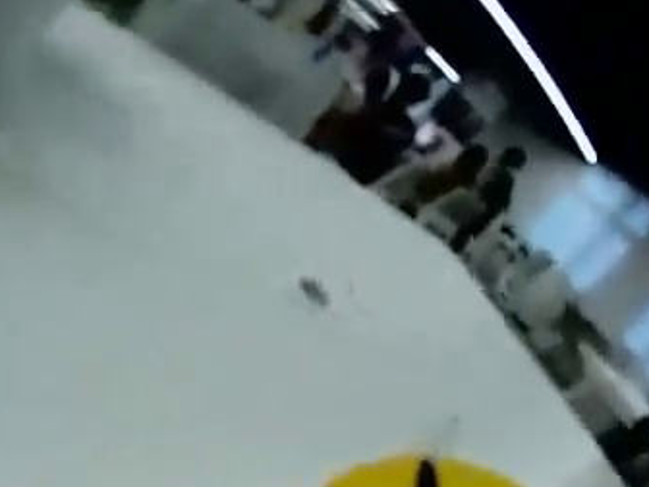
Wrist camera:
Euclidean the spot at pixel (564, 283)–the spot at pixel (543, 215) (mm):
983
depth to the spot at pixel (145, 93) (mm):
521
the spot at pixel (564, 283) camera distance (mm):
3838
